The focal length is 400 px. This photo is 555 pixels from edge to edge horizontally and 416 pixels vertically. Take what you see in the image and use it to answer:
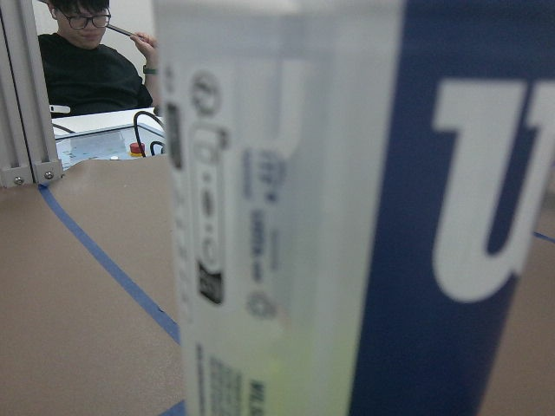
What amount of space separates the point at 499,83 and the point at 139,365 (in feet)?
0.848

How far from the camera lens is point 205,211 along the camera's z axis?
0.088 meters

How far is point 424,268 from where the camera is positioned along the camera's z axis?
0.078 m

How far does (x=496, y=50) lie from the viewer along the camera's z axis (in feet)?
0.223

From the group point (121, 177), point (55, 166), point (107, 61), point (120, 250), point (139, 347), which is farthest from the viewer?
point (107, 61)

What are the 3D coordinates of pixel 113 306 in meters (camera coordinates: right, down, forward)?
(-0.125, 0.074, 0.307)

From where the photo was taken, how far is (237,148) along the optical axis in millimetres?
79

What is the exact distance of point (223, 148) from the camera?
80 millimetres

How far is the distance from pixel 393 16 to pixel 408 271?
0.046 metres

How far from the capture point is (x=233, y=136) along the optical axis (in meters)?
0.079

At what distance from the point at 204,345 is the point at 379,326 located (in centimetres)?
4.7

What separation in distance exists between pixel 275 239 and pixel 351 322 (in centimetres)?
2.3

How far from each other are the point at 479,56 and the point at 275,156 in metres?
0.039

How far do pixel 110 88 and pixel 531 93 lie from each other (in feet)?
4.968

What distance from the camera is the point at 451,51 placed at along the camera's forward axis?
0.066 m

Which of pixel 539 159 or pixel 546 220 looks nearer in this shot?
pixel 539 159

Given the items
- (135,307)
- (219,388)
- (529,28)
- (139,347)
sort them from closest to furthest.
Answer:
1. (529,28)
2. (219,388)
3. (139,347)
4. (135,307)

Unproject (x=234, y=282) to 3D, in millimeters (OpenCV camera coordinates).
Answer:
(-9, 16, 88)

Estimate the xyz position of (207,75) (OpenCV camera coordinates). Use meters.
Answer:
(-0.014, -0.026, 0.079)

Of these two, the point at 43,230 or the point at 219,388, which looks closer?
the point at 219,388

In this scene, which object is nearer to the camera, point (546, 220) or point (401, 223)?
point (401, 223)

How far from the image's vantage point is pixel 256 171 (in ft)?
0.256

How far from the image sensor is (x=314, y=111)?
72 mm
